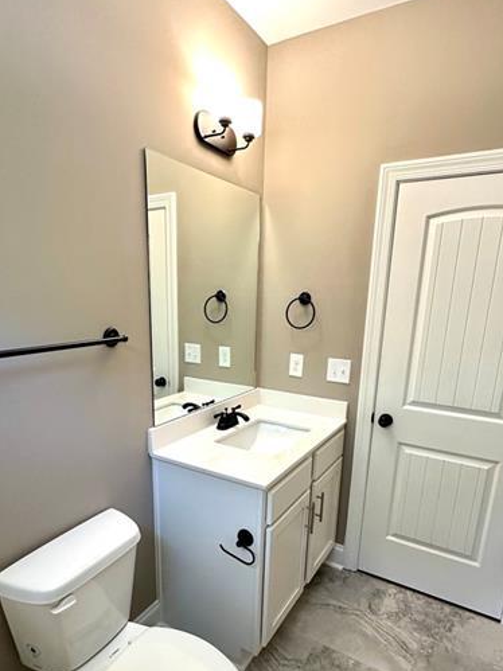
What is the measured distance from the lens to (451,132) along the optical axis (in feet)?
6.06

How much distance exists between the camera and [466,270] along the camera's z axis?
1832 millimetres

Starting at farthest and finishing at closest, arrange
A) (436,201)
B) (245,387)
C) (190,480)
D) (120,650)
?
(245,387)
(436,201)
(190,480)
(120,650)

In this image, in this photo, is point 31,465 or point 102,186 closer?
point 31,465

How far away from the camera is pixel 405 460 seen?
199cm

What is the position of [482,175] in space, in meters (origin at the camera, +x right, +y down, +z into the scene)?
(0.91, -0.61, 1.80)

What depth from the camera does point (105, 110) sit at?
1.42 meters

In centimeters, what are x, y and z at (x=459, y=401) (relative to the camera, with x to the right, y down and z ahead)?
(93, 31, 187)

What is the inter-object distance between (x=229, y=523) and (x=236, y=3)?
6.96 feet

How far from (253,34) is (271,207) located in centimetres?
73

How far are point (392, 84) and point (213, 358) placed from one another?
55.0 inches

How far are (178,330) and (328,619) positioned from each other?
1526 millimetres

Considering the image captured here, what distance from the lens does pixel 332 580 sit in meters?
2.07

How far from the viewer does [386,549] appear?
6.76 ft

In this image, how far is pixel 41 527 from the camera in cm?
121

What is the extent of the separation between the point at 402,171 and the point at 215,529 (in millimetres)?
1684

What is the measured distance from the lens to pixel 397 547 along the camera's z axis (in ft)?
6.68

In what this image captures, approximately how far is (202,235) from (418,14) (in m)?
1.22

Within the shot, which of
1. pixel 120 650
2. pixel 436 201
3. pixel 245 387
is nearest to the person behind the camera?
pixel 120 650

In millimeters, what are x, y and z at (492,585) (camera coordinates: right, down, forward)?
(1136, 1186, 1837)

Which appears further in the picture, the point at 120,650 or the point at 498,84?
the point at 498,84

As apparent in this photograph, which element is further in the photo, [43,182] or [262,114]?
[262,114]

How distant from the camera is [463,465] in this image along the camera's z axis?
1.87 metres
